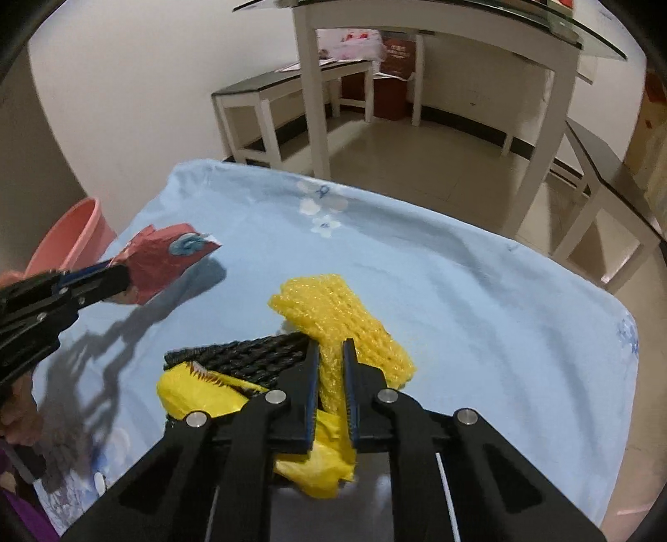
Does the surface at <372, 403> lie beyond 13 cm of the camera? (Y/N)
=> N
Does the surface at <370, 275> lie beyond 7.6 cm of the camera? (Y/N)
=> Y
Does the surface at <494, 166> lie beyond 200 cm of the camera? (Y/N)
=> N
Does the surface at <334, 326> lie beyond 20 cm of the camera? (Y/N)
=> N
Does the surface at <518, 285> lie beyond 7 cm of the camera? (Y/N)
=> Y
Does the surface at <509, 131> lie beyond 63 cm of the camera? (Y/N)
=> Y
